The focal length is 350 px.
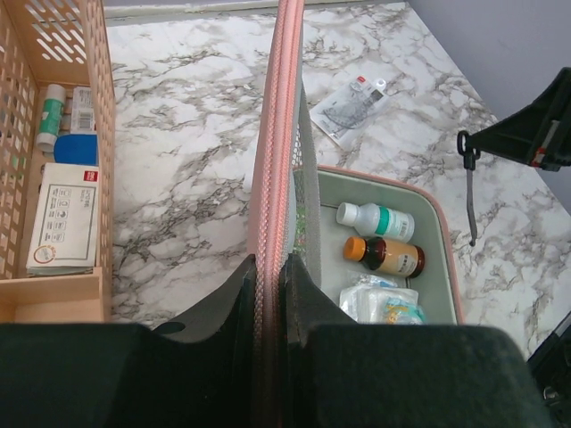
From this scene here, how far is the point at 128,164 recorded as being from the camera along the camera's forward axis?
419mm

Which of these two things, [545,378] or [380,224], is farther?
[545,378]

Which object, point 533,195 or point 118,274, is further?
point 533,195

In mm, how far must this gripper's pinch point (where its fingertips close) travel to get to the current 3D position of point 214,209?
299

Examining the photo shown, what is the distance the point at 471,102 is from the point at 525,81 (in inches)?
4.15

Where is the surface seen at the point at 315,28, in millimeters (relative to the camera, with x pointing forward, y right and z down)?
(646, 49, -353)

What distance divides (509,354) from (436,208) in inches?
17.75

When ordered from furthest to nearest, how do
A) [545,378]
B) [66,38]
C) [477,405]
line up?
[545,378] → [66,38] → [477,405]

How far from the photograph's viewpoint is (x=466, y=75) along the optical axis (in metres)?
0.786

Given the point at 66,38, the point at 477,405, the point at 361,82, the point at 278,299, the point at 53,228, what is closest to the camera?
the point at 477,405

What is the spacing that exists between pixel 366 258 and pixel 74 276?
0.313 meters

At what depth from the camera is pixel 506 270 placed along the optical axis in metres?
0.567

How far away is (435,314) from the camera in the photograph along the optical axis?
1.371 feet

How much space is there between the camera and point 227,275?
407 mm

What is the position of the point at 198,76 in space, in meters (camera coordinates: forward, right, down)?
(0.508, -0.132, -0.208)

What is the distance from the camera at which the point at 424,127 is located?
639mm

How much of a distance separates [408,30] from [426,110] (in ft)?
0.732

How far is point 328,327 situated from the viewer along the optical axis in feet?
0.115

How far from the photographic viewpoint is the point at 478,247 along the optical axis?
567 mm

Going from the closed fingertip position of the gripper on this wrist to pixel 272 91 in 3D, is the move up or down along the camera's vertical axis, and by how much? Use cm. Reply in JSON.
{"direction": "up", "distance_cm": 7.1}

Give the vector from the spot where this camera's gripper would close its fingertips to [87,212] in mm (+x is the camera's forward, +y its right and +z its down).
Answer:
(193, -191, -24)

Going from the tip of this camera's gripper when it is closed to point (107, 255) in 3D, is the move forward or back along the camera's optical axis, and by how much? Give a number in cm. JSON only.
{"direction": "forward", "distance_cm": 18.9}

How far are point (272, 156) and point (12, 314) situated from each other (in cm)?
32.6

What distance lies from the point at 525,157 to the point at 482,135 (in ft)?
0.186

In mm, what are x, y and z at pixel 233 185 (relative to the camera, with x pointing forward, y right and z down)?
(456, -72, -43)

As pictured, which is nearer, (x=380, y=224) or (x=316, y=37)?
(x=380, y=224)

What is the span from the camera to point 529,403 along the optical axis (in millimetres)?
29
